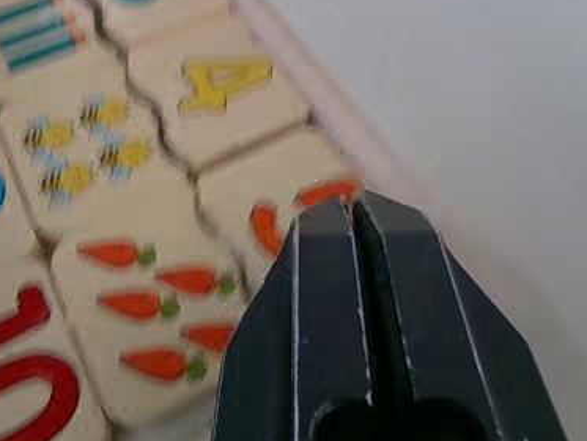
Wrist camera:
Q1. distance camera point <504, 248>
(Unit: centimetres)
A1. 10.9

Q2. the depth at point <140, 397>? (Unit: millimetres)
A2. 94

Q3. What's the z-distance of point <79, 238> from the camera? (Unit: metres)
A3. 0.108

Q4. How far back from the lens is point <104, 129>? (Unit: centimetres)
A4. 12.0

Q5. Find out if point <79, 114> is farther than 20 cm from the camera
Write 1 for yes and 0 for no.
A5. 0

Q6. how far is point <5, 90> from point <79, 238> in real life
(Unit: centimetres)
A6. 4.2

